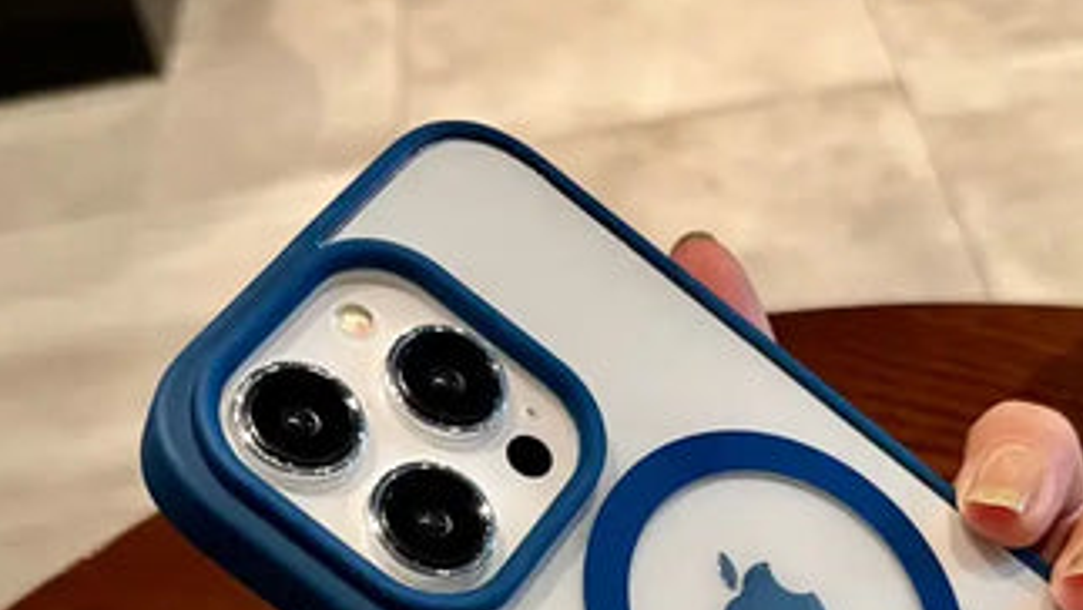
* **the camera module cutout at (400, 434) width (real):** 40 mm
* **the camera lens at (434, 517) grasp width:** 15 mm
